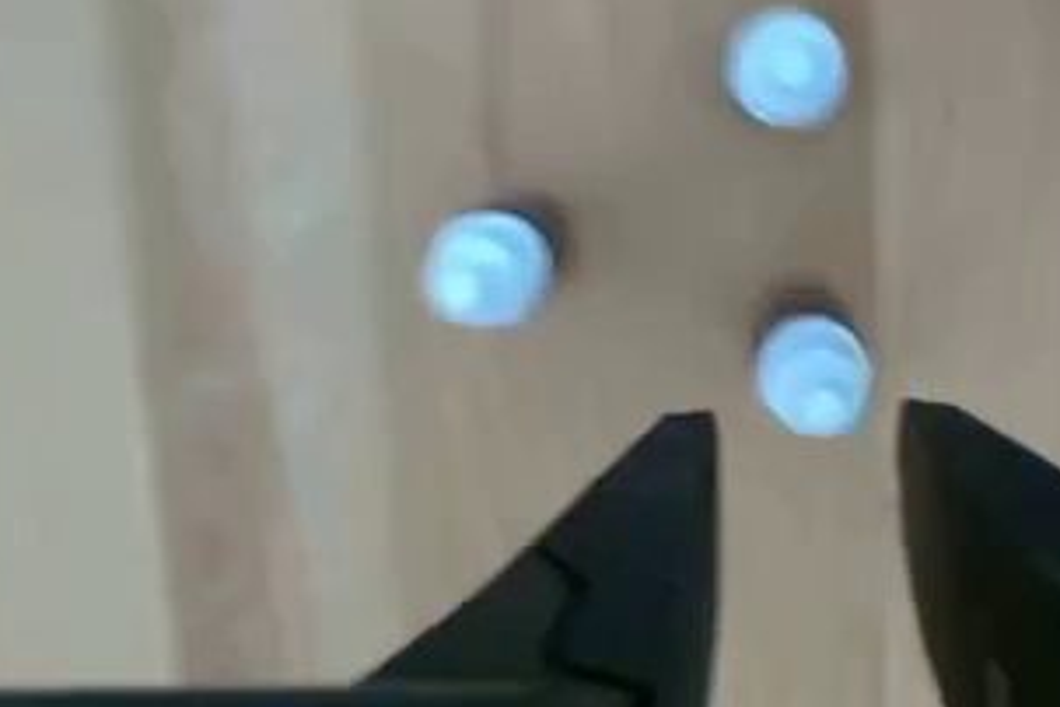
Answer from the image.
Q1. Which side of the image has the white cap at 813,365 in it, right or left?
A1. Right.

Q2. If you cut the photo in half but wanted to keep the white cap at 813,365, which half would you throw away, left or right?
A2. Left.

